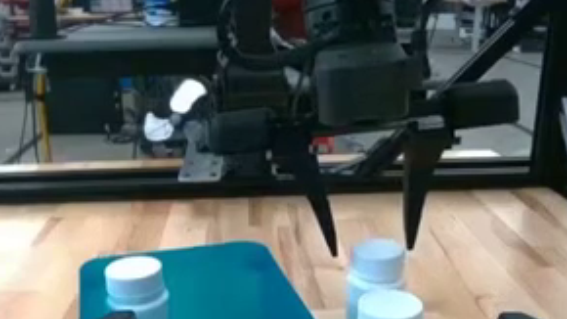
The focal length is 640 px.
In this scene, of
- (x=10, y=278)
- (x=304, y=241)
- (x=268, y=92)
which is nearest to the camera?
(x=268, y=92)

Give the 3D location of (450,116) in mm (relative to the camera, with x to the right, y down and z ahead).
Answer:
(104, -26, 405)

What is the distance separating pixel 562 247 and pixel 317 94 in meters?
0.402

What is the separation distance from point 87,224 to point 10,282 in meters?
0.145

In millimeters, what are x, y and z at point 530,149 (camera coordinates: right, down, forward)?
(333, -12, 870)

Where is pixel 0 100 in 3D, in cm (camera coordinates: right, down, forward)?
(-210.0, -43.3, 469.1)

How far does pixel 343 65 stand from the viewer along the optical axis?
1.093 feet

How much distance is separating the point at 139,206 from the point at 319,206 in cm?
37.4

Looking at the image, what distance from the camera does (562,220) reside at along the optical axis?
694 mm

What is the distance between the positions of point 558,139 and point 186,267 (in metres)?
0.549

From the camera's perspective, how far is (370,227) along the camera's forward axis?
67.9cm

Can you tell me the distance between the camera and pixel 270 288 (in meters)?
0.425

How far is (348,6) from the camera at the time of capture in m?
0.363

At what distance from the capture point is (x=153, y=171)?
0.826 m

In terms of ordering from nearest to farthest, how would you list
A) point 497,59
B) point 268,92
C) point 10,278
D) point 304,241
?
point 268,92
point 10,278
point 304,241
point 497,59

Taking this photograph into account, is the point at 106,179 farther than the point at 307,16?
Yes

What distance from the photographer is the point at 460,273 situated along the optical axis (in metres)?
0.572

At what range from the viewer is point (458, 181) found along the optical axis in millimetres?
800

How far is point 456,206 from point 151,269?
1.457 ft

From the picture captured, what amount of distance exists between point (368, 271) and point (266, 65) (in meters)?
0.150

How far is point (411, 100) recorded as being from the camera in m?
0.393

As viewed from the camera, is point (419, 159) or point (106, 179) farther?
point (106, 179)

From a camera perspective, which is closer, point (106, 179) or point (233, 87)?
point (233, 87)
